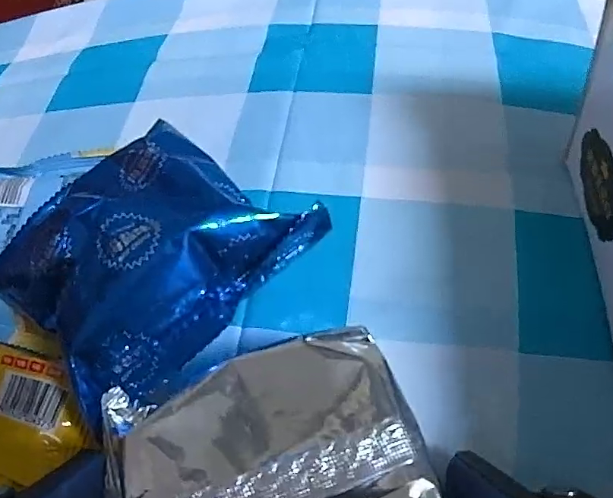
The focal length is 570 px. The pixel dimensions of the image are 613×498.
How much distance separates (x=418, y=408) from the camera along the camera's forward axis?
16.0cm

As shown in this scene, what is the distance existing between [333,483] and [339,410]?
0.060ft

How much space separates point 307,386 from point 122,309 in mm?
55

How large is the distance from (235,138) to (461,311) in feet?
0.377

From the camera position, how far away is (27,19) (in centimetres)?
32.7

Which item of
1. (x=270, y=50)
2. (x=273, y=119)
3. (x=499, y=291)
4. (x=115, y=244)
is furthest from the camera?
(x=270, y=50)

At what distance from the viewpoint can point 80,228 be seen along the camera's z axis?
0.161 meters

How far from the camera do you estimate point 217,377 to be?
14.0cm

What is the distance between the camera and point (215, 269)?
0.155 m

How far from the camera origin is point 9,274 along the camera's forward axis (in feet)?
0.556

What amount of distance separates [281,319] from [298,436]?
0.056 metres

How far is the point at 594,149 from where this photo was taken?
0.174 metres

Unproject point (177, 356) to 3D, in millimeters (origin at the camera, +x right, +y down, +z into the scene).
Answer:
(-36, 30, 153)

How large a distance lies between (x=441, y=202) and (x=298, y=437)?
0.107 meters

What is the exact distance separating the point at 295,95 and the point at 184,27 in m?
0.091

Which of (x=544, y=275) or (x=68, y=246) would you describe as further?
(x=544, y=275)

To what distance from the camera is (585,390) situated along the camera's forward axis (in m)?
0.157

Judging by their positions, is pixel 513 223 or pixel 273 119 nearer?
pixel 513 223

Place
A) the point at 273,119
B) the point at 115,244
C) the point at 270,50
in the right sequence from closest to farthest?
1. the point at 115,244
2. the point at 273,119
3. the point at 270,50

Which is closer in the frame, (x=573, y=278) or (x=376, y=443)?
(x=376, y=443)

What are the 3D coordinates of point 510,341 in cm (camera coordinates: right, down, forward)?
(6.5, 2.8, 16.8)

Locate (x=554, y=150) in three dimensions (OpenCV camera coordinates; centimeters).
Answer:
(9.9, -4.2, 21.0)

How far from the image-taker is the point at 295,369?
0.141 m
